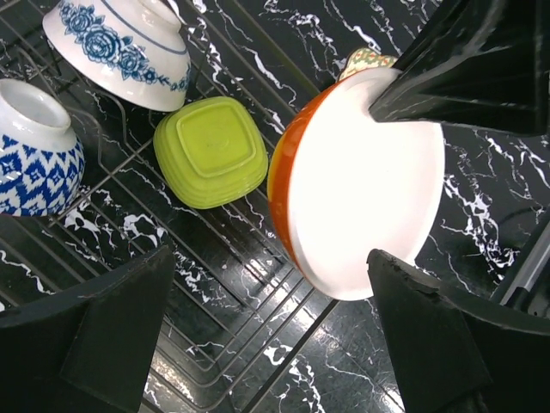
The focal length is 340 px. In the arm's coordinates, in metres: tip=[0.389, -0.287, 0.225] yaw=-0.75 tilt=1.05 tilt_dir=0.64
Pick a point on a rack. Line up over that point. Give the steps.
Rack: at (243, 313)
Where the gripper would land: (215, 257)
Gap right in the image: about 0.031 m
Gap up in the image: about -0.058 m
Image right, in the arm's axes = (cos(yaw), sin(yaw)) = (cos(-0.75), sin(-0.75)) = (0.732, -0.682)
Image up, in the arm's axes = (-sin(yaw), cos(yaw)) = (0.682, 0.732)
Move = gap right * image right + gap up * image up = 0.031 * (0.732, -0.682) + (-0.058) * (0.682, 0.732) = (-0.017, -0.064) m
Goal = tip + move = (0.389, -0.287) + (-0.017, -0.064) = (0.372, -0.351) m
Distance to move = sqrt((-0.017)^2 + (-0.064)^2) = 0.066 m
Lined up to begin with (within 0.02 m)? 0.066 >= 0.02, so no
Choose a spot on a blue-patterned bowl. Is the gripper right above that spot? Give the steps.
Blue-patterned bowl: at (40, 148)
Where the gripper would land: (215, 257)
Gap right in the image: about -0.135 m
Gap up in the image: about 0.072 m
Image right, in the arm's axes = (cos(yaw), sin(yaw)) = (cos(-0.75), sin(-0.75)) = (0.732, -0.682)
Image up, in the arm's axes = (-sin(yaw), cos(yaw)) = (0.682, 0.732)
Move = gap right * image right + gap up * image up = -0.135 * (0.732, -0.682) + 0.072 * (0.682, 0.732) = (-0.050, 0.145) m
Goal = tip + move = (0.389, -0.287) + (-0.050, 0.145) = (0.339, -0.142) m
Distance to move = sqrt((-0.050)^2 + 0.145^2) = 0.153 m
Lined up (within 0.02 m)? 0.153 >= 0.02, so no
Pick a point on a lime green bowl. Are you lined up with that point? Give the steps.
Lime green bowl: at (210, 154)
Where the gripper would land: (215, 257)
Gap right in the image: about -0.016 m
Gap up in the image: about 0.088 m
Image right, in the arm's axes = (cos(yaw), sin(yaw)) = (cos(-0.75), sin(-0.75)) = (0.732, -0.682)
Image up, in the arm's axes = (-sin(yaw), cos(yaw)) = (0.682, 0.732)
Move = gap right * image right + gap up * image up = -0.016 * (0.732, -0.682) + 0.088 * (0.682, 0.732) = (0.048, 0.075) m
Goal = tip + move = (0.389, -0.287) + (0.048, 0.075) = (0.437, -0.212) m
Distance to move = sqrt(0.048^2 + 0.075^2) = 0.089 m
Lined up (within 0.02 m)? 0.089 >= 0.02, so no
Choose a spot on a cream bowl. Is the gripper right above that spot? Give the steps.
Cream bowl: at (126, 46)
Where the gripper would land: (215, 257)
Gap right in the image: about -0.083 m
Gap up in the image: about 0.147 m
Image right, in the arm's axes = (cos(yaw), sin(yaw)) = (cos(-0.75), sin(-0.75)) = (0.732, -0.682)
Image up, in the arm's axes = (-sin(yaw), cos(yaw)) = (0.682, 0.732)
Move = gap right * image right + gap up * image up = -0.083 * (0.732, -0.682) + 0.147 * (0.682, 0.732) = (0.039, 0.164) m
Goal = tip + move = (0.389, -0.287) + (0.039, 0.164) = (0.428, -0.123) m
Distance to move = sqrt(0.039^2 + 0.164^2) = 0.169 m
Lined up (within 0.02 m)? 0.169 >= 0.02, so no
